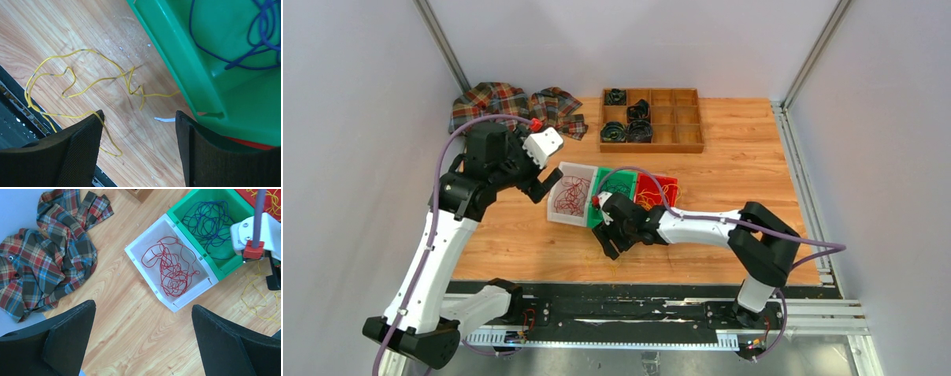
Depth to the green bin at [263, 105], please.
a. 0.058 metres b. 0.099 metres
b
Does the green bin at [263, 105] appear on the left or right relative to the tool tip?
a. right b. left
a
